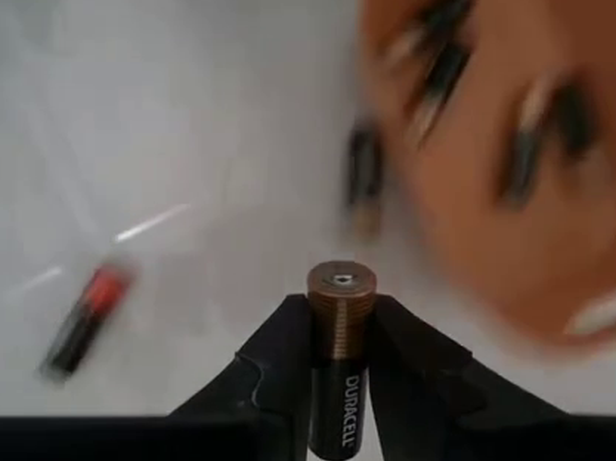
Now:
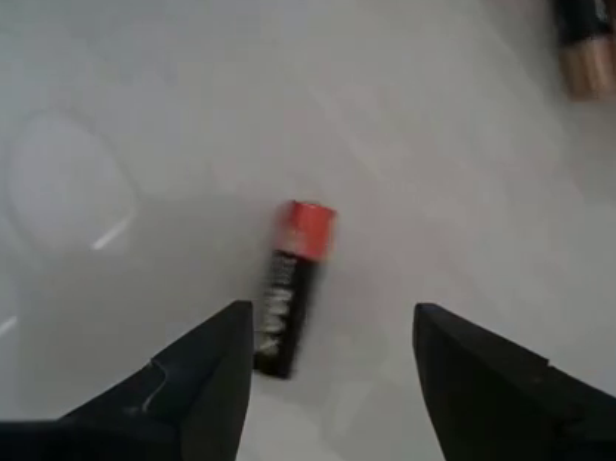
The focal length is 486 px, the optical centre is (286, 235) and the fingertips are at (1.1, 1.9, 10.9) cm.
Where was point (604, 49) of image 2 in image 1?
[366, 213]
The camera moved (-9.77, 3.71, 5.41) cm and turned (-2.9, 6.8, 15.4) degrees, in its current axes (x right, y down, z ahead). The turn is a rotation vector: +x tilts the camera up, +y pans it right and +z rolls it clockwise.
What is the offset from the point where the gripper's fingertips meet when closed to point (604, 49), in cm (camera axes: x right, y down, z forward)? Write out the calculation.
Match in image 1: (366, 213)
Lens distortion: small
With the camera's turn undone = (366, 213) rotated by (2.9, -6.8, -15.4) degrees = (297, 176)
Shift in x = 297 - 604 = -307 px
Pixels from centre = 297 - 286 = 11 px
Depth = (focal length · move right - pixels from centre · move ahead) / shift = (486 · (-9.77) - 11 · 5.41) / (-307) = (-4748.22 - 59.51) / (-307) = -4807.73 / (-307) = 15.7 cm
Right of the camera ≈ 10.4 cm
Down from the camera ≈ -6.1 cm
Offset = (right, down, depth) - fingertips = (10.4, -6.1, 15.7) - (1.1, 1.9, 10.9) = (9.3, -8.0, 4.8) cm
Would closing now pinch that exact spot? no
